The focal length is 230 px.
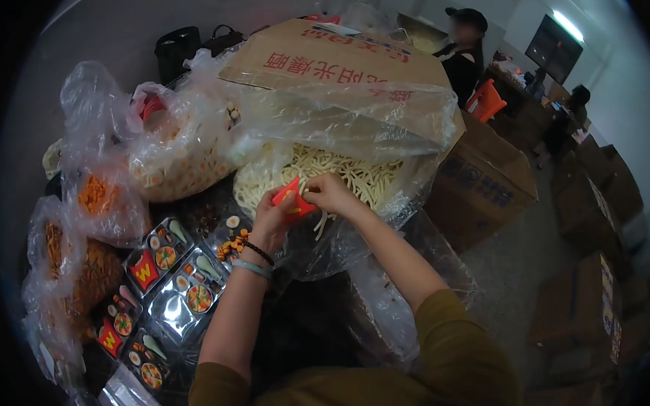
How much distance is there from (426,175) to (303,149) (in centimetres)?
32.4

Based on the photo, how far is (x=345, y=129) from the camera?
0.374m

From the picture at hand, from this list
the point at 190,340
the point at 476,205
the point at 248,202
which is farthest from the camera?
the point at 476,205

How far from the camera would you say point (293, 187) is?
17.00 inches

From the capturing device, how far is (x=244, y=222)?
19.47 inches

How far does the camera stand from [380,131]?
14.92 inches

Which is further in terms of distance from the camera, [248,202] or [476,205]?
[476,205]

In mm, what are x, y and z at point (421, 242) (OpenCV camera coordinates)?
(379, 154, 827)

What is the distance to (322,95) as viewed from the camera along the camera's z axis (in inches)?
14.11

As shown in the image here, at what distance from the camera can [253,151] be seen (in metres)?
0.511

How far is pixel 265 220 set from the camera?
1.229 ft

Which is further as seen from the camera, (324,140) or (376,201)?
(376,201)

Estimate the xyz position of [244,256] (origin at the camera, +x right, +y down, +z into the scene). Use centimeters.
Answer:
(-13.2, 8.5, 34.3)

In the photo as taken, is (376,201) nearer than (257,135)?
No

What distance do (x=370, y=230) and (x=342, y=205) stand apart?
0.064 metres

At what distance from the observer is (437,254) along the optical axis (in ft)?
2.545

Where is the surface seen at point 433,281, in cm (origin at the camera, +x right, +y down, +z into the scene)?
(18.0, 13.1, 33.1)

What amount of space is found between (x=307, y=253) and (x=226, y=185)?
276 mm

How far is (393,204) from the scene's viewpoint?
19.10 inches

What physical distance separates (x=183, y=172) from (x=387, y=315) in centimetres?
63.0

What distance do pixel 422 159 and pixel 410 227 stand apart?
493 mm

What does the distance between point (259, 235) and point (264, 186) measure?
0.193m

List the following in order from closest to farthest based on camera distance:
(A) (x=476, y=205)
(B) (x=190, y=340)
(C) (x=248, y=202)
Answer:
(B) (x=190, y=340)
(C) (x=248, y=202)
(A) (x=476, y=205)
